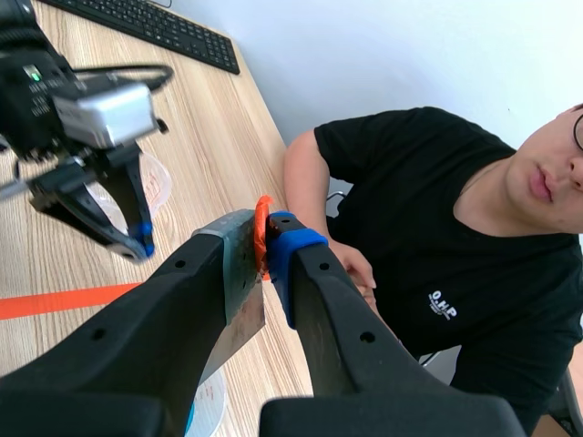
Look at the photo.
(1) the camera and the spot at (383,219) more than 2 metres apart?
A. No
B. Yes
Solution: A
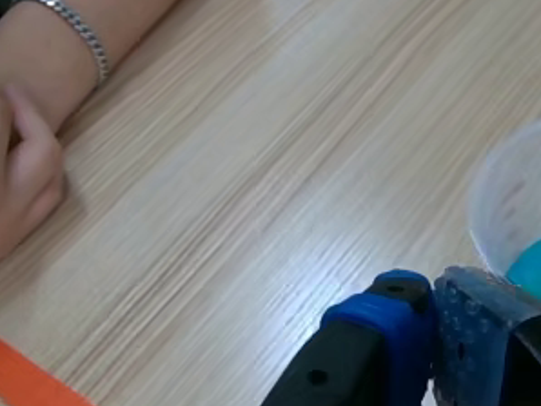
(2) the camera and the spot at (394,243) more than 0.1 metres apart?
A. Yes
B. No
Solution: A
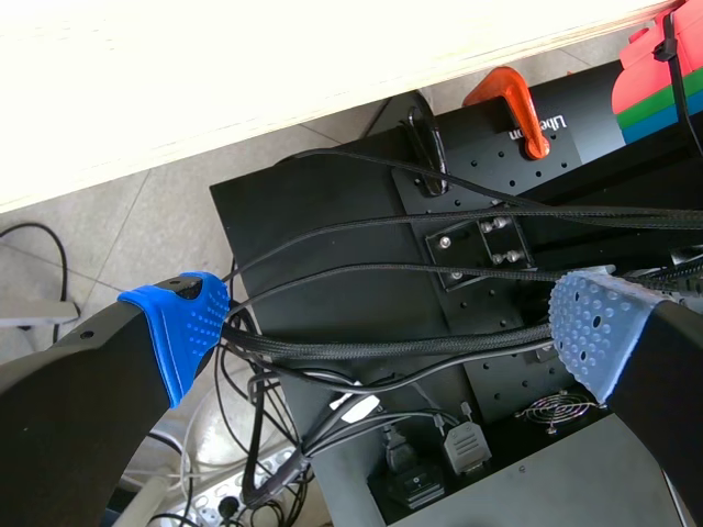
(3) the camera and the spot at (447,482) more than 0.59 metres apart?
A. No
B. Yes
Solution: A
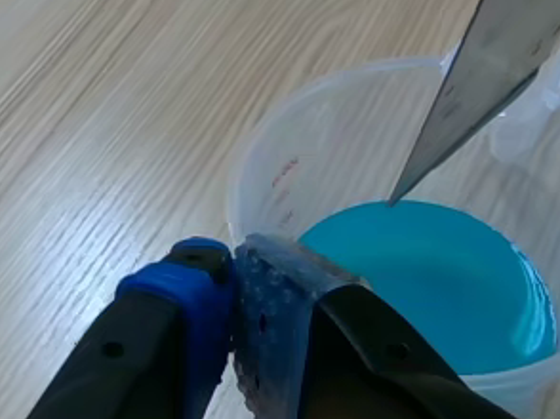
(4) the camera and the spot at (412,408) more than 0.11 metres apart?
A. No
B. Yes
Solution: A
